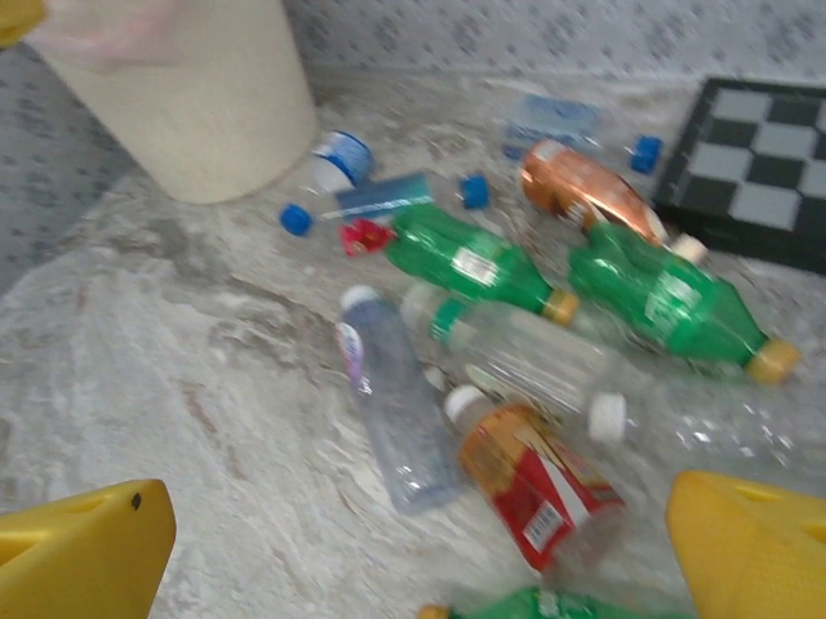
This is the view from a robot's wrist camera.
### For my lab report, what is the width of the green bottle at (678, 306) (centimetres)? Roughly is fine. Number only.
6

